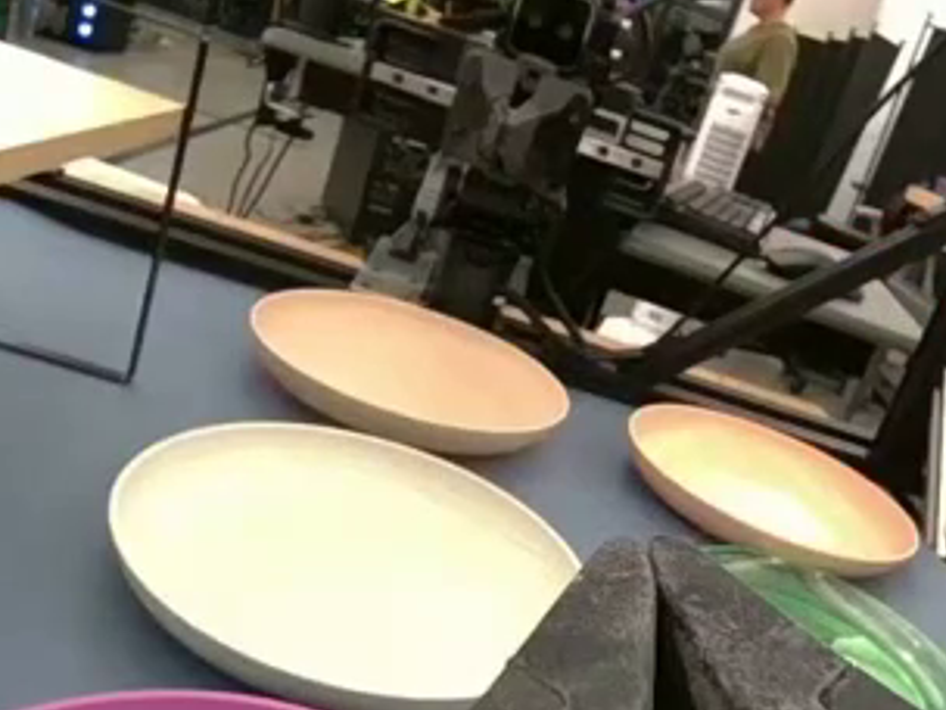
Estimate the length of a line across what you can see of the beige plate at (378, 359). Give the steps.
Real size ≈ 18.3 cm
Edges: (254, 327), (561, 420)
Size in pixels = √((561 - 254)² + (420 - 327)²) = 321 px
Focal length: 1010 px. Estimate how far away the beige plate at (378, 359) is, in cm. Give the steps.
Distance from the camera = focal length · real size / size in pixels = 1010 · 18.3 / 321 = 57.6 cm
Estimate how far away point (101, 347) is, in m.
0.533
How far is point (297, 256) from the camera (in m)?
0.749
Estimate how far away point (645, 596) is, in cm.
8.9
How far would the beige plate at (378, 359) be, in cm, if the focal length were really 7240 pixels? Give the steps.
Distance from the camera = focal length · real size / size in pixels = 7240 · 18.3 / 321 = 412.7 cm
